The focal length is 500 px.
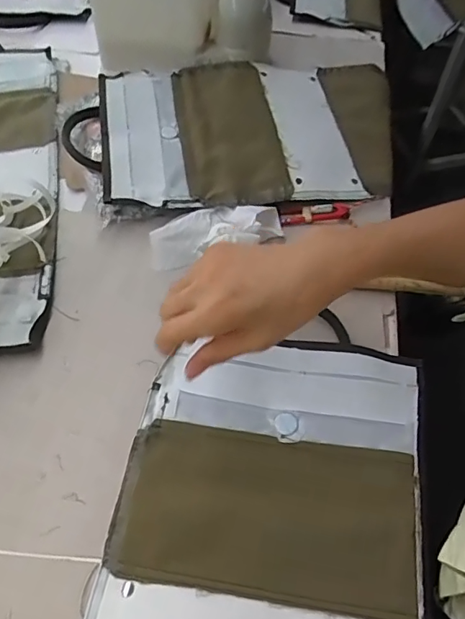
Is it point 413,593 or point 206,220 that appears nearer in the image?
point 413,593

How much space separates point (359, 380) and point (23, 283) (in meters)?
0.352

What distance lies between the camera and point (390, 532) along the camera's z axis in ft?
1.235

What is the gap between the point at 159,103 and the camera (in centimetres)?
65.8

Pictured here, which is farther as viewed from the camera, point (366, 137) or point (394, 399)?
point (366, 137)

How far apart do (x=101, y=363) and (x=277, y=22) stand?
743 millimetres

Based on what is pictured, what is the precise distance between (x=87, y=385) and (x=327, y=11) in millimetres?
1012

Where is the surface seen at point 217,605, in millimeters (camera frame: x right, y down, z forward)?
(-11, 211, 358)

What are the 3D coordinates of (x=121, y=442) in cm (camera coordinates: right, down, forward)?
(-9.6, 11.4, 43.1)

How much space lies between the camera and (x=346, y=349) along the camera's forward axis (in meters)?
0.464

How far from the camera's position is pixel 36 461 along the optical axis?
0.426 m

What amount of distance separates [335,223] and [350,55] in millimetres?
490

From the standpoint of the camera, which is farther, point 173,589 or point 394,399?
point 394,399

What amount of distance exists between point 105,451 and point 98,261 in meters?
0.210

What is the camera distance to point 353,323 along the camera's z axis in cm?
52.0

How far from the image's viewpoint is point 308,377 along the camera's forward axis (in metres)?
0.454

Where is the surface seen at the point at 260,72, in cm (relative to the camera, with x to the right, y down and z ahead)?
(4.1, -33.8, 70.6)

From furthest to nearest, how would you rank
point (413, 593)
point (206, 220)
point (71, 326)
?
point (206, 220)
point (71, 326)
point (413, 593)

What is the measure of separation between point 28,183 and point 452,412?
555mm

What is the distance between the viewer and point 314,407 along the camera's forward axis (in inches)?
17.29

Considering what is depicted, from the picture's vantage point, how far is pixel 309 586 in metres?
0.360

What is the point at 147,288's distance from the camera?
1.743 ft

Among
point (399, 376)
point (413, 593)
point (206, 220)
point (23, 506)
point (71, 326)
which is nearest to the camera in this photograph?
point (413, 593)
